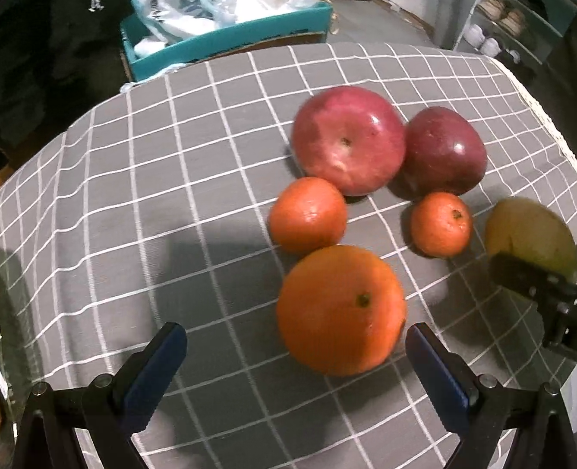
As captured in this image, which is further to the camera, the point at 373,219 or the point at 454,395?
the point at 373,219

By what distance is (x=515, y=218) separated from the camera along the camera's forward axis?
0.110 m

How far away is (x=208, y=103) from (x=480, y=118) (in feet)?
0.976

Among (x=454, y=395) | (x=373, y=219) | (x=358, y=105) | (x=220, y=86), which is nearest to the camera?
(x=454, y=395)

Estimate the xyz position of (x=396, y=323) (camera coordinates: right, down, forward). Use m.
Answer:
(0.049, 0.040, 0.107)

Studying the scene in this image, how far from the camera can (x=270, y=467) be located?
4.25 inches

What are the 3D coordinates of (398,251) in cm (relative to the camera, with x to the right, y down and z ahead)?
(7.6, 1.2, 17.2)

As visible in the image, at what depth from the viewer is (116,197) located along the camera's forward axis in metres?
0.162

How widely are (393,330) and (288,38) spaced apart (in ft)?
1.492

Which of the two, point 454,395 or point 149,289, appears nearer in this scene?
point 454,395

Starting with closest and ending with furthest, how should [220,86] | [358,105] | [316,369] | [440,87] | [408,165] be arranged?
[316,369], [358,105], [408,165], [220,86], [440,87]

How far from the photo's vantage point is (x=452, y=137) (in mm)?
134

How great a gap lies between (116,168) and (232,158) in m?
0.094

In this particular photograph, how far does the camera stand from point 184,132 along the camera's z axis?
0.193m

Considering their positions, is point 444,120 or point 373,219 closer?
point 444,120

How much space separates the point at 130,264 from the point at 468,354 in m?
0.232

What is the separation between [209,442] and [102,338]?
89 millimetres

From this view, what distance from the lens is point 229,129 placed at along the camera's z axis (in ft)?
0.651

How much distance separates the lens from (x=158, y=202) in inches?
6.63

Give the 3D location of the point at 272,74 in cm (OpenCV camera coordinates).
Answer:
(-1.5, -14.8, 21.3)

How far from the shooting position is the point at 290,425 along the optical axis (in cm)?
12.2

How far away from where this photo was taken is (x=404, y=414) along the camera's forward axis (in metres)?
0.120

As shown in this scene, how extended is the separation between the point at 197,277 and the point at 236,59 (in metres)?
0.199
